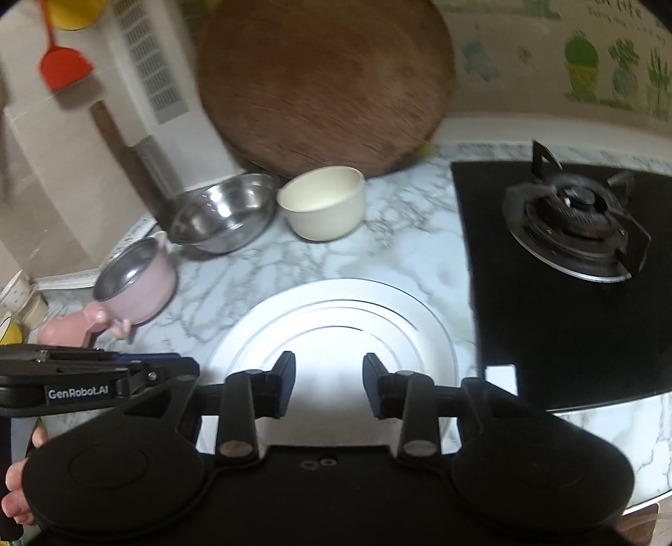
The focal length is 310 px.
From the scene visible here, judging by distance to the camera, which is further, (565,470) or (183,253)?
(183,253)

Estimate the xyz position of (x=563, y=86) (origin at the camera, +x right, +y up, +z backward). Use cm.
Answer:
(42.1, 36.1, -35.8)

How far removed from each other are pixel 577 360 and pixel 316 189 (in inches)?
15.05

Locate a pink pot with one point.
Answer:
(136, 276)

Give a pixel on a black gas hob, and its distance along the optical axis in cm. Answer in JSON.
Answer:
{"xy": [576, 226], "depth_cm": 25.1}

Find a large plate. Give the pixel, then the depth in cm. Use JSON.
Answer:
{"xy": [429, 327], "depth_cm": 23.3}

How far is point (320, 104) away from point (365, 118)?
0.222 feet

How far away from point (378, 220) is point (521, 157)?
30.2 cm

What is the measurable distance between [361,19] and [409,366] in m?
0.407

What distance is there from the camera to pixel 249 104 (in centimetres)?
40.6

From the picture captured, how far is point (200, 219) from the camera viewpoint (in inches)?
18.96

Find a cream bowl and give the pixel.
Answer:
(323, 201)

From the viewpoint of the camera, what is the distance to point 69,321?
0.417 meters

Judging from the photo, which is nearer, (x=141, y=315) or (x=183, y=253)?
(x=141, y=315)

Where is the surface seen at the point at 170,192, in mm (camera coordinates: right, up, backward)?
(-297, 173, -509)

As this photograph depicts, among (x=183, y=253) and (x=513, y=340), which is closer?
(x=513, y=340)

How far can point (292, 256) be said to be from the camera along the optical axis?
394 millimetres

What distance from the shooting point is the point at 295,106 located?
404 millimetres

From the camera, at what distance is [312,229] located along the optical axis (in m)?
0.377

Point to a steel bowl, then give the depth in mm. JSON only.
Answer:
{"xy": [224, 211], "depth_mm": 492}

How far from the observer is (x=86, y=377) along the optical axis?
11.5cm

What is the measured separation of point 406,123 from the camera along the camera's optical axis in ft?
1.319
